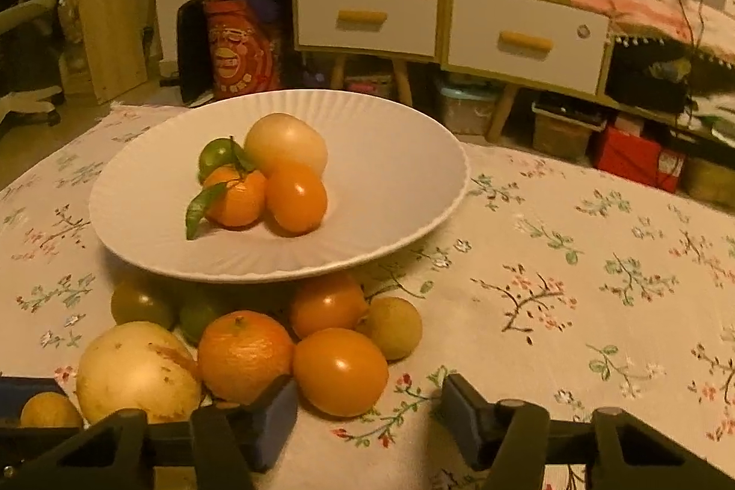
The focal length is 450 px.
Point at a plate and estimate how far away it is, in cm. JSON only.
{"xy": [396, 175], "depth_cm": 26.1}
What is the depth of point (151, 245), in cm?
19.4
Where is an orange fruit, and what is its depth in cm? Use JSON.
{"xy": [246, 349], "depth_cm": 15.8}
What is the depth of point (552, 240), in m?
0.25
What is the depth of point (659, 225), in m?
0.27
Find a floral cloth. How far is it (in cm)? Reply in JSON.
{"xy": [570, 289], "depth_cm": 21.7}
